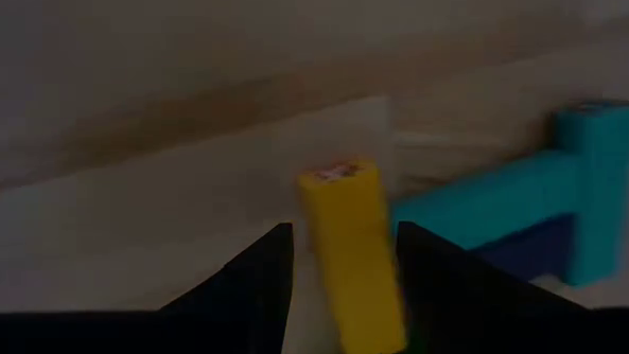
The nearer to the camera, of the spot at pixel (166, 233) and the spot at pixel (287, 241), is the spot at pixel (287, 241).
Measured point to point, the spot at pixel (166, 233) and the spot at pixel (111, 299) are 3.2 centimetres apart.
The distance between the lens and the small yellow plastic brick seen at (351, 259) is 12.0 centimetres.
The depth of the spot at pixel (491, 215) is 12.9 centimetres.
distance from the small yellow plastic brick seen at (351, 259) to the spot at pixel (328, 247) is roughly 1.0 centimetres
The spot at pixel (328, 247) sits 11.7 centimetres from the camera.
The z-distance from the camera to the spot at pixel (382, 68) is 11.8 centimetres.
